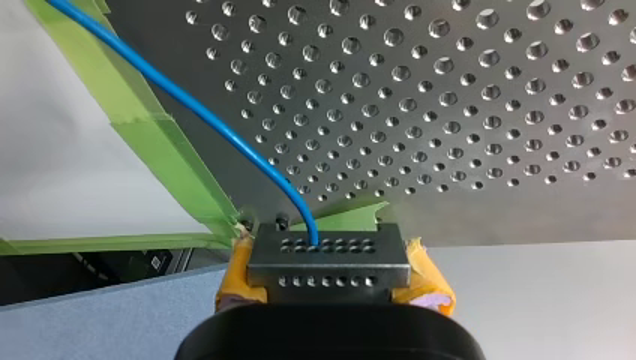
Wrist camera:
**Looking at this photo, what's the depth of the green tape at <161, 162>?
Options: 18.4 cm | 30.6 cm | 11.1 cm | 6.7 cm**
30.6 cm

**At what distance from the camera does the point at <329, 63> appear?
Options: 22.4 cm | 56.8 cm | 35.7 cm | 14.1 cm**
22.4 cm

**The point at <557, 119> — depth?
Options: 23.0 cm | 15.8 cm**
23.0 cm

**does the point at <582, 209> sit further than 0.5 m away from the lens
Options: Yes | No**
No

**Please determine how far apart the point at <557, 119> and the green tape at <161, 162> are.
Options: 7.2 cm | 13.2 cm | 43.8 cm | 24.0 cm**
24.0 cm

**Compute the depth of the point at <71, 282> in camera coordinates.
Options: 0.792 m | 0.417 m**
0.792 m

